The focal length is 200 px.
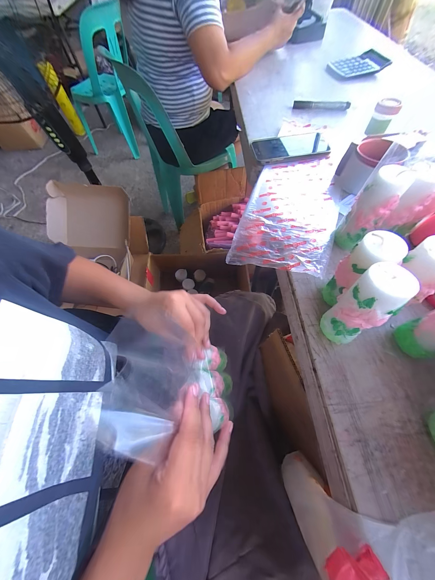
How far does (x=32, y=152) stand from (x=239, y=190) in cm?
196.3

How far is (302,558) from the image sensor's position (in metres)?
0.272

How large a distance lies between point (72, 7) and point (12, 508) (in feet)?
9.454

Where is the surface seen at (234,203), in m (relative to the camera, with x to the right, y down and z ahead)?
(0.087, -0.450, 1.061)

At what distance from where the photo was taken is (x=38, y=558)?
0.150 meters

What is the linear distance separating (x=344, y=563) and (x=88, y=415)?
0.828 ft

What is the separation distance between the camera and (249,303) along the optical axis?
0.451 meters

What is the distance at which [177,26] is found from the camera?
0.548 m

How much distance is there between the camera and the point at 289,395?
1.312ft

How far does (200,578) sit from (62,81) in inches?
100.82

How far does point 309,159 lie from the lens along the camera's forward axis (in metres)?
0.420

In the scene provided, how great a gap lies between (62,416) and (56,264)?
19.4cm

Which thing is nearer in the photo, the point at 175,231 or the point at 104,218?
the point at 104,218

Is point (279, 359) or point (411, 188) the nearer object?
point (411, 188)

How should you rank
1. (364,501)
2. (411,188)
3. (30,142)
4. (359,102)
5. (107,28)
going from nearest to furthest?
(364,501), (411,188), (359,102), (107,28), (30,142)

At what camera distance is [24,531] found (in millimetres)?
149

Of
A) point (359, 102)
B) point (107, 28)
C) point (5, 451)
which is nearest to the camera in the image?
point (5, 451)

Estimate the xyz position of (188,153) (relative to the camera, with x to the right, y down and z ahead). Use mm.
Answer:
(-130, -602, 893)

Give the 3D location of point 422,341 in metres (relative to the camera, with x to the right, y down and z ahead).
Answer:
(0.217, 0.054, 0.214)

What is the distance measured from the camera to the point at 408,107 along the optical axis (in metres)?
0.717

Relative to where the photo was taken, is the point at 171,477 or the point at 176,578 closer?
the point at 171,477

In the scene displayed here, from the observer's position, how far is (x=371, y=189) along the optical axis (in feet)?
0.813

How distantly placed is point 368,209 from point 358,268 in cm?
11.0
